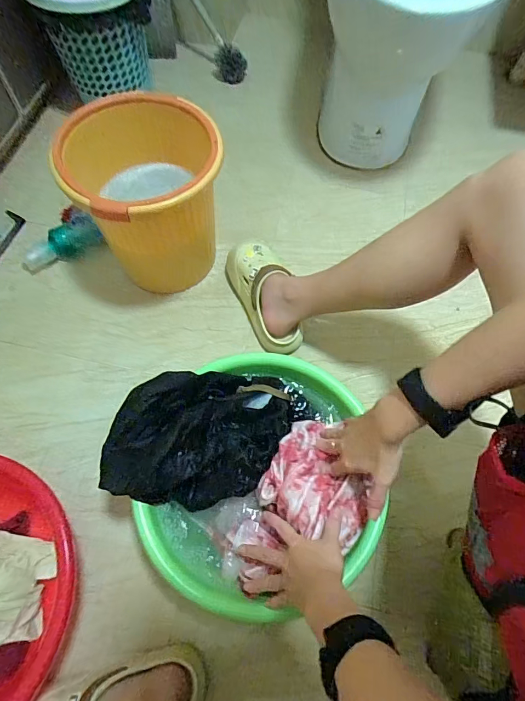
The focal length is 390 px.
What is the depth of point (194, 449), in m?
0.547
